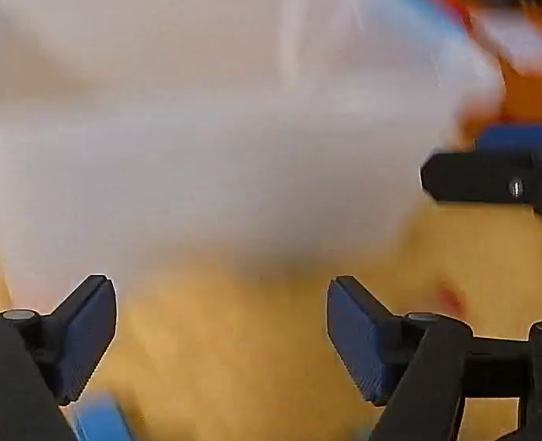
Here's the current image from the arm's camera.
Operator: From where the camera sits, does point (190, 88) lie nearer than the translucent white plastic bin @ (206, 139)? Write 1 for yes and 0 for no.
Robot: 0
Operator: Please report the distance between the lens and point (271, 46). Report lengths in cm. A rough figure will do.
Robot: 41 centimetres, roughly.
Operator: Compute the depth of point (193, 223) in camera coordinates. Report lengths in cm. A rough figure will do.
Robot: Maybe 28 centimetres.
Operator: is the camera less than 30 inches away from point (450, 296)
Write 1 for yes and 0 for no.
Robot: 1
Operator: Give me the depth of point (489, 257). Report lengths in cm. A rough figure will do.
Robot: I'd estimate 39 centimetres.
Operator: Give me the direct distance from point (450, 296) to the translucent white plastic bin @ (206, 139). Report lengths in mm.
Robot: Approximately 183 millimetres.
